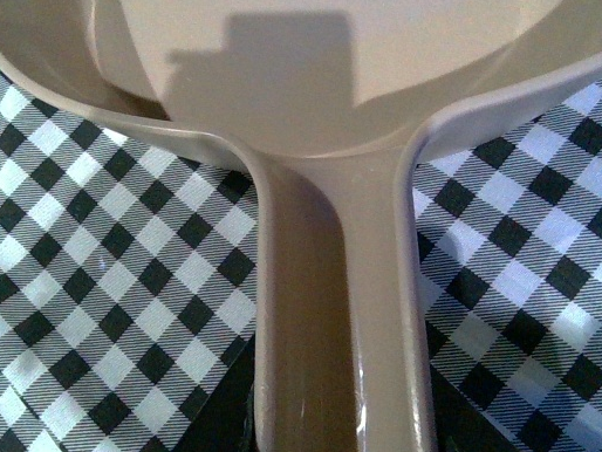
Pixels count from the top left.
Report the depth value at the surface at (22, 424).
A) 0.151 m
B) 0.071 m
A
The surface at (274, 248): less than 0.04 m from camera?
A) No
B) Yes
A
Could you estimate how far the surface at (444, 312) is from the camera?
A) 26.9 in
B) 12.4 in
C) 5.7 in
C
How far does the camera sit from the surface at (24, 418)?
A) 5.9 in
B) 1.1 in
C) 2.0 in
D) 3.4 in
A
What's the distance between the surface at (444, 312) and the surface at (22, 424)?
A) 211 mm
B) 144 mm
B
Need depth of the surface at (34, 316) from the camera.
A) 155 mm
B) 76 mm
A
